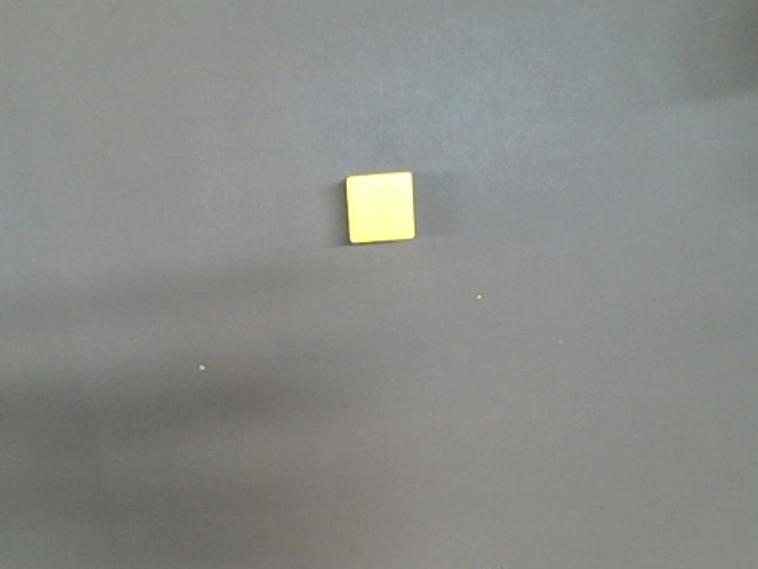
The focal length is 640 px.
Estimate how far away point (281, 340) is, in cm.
55.6
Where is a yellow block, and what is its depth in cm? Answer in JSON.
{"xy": [380, 209], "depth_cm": 48.3}
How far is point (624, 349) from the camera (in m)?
0.55
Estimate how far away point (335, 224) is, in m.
0.53
